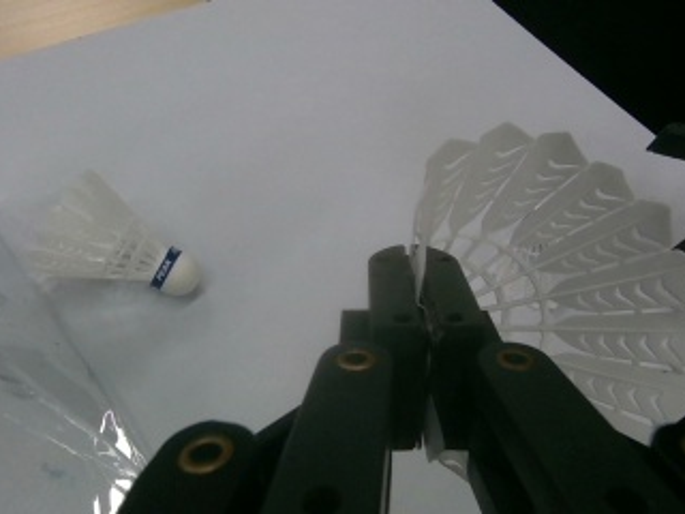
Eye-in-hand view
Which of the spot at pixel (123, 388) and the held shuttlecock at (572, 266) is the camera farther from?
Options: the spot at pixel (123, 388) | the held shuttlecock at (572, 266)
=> the spot at pixel (123, 388)
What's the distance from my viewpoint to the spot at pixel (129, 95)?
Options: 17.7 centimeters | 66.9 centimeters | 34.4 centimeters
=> 34.4 centimeters
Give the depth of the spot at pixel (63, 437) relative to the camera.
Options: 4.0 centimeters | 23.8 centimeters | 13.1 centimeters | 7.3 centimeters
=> 23.8 centimeters
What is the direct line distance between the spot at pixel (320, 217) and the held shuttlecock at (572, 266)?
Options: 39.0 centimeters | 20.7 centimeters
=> 20.7 centimeters
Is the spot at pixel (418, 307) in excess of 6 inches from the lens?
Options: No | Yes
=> No
